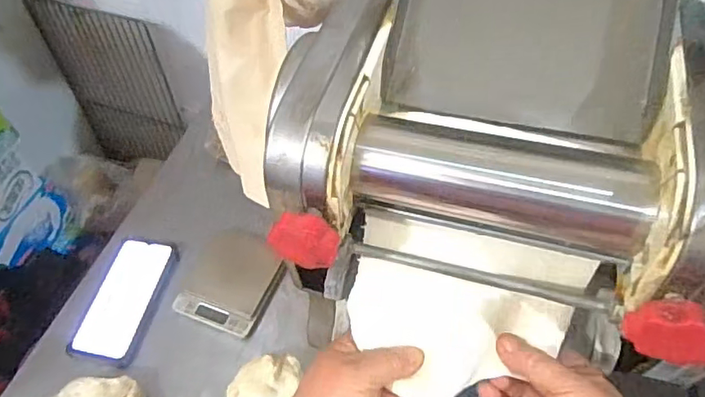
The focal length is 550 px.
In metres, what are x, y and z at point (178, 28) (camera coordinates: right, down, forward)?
(-0.336, -0.329, 1.020)

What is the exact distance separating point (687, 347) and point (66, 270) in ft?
3.39

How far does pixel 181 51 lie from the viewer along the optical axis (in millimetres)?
1061

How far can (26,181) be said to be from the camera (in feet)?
3.00

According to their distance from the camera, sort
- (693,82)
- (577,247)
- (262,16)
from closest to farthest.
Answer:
1. (693,82)
2. (577,247)
3. (262,16)

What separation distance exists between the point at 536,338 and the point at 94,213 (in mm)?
876

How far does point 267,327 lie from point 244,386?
8.5 cm

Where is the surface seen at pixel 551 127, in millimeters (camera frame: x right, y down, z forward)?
(142, -51, 408)

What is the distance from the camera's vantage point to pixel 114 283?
0.67 metres

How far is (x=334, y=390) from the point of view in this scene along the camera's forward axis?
36.6 cm

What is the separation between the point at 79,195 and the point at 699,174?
1.02 meters

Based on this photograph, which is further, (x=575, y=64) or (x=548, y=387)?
(x=575, y=64)

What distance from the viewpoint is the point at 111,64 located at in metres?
1.18

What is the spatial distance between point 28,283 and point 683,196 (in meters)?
1.03

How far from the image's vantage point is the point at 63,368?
60.0 cm

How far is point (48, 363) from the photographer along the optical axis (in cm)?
60.7

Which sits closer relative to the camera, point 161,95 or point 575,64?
point 575,64

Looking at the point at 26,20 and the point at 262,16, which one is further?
the point at 26,20

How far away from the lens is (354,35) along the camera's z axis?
394mm

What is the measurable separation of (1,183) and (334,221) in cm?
75.8

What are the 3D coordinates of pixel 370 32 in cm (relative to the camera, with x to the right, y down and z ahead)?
(1.2, -12.0, 39.4)

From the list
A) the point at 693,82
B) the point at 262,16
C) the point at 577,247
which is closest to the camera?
the point at 693,82

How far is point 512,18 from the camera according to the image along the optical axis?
0.43 metres
